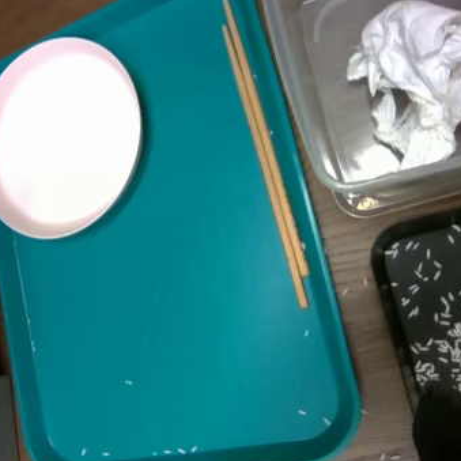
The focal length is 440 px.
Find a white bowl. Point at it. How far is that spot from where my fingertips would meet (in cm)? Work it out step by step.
Where the fingertips would meet: pixel (200, 403), depth: about 9.5 cm
White bowl: pixel (59, 133), depth: about 42.3 cm
Forward = object depth - fingertip depth = 42.3 - 9.5 = 32.8 cm
Right of the fingertips: about -13.7 cm
Down from the fingertips: about -13.8 cm
Total distance = sqrt(forward^2 + right^2 + down^2) = sqrt(32.8^2 + (-13.7)^2 + (-13.8)^2) = 38.1 cm
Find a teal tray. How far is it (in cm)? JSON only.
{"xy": [152, 305], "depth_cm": 38.3}
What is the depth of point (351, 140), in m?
0.329
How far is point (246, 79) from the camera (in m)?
0.361
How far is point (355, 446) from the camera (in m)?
0.322
